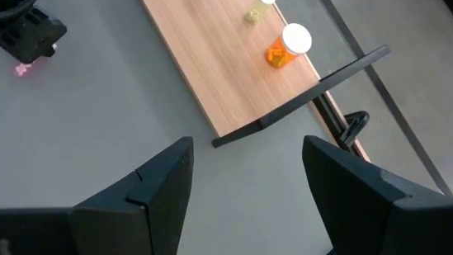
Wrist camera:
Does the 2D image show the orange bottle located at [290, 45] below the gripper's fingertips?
no
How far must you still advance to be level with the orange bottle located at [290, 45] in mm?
273
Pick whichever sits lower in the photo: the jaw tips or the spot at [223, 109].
the jaw tips
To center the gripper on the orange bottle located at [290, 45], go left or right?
right
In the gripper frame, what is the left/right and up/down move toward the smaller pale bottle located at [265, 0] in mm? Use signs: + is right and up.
[39, 61]
